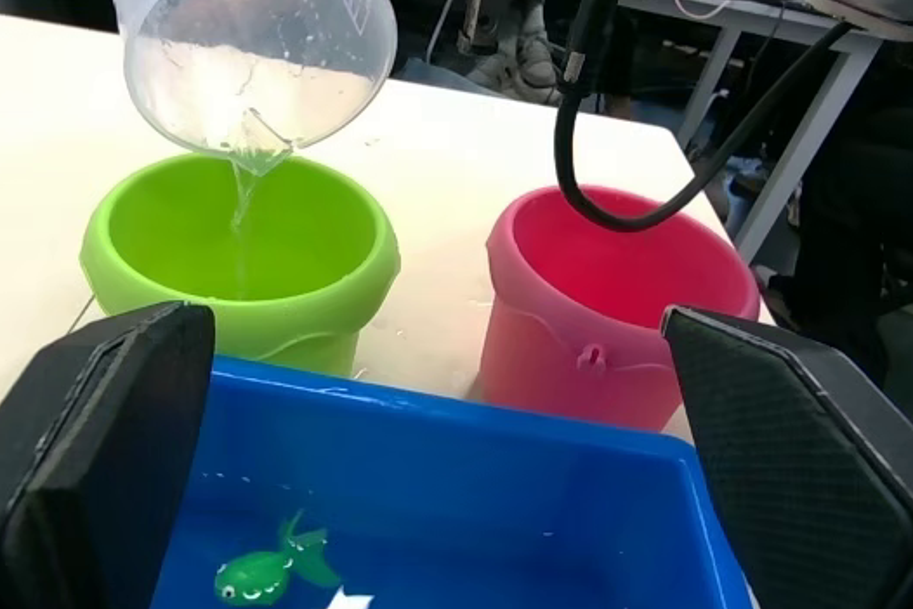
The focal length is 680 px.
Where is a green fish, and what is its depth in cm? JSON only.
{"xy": [257, 578], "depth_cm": 21.3}
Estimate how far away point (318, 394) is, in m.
0.22
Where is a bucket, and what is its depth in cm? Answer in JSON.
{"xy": [573, 347], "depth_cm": 24.4}
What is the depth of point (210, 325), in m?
0.10
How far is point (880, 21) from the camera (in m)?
0.23
